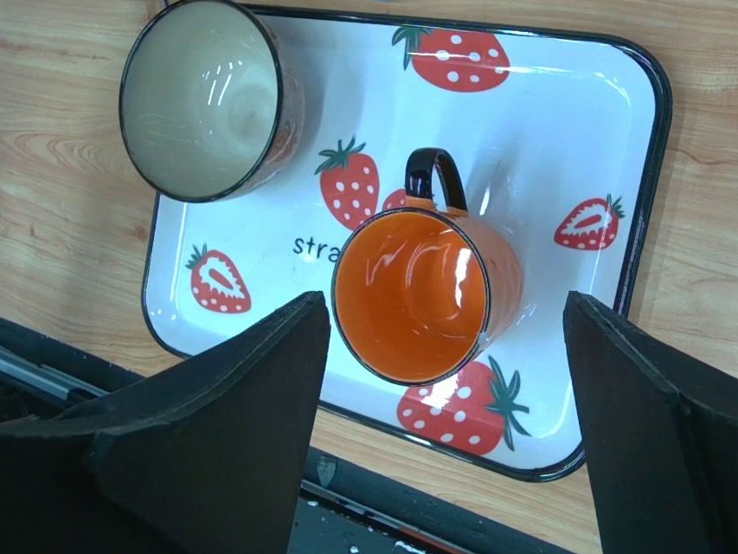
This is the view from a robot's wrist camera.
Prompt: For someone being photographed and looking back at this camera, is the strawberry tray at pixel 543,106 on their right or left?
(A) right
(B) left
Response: B

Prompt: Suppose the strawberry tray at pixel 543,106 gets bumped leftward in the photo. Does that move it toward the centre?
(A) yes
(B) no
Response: A

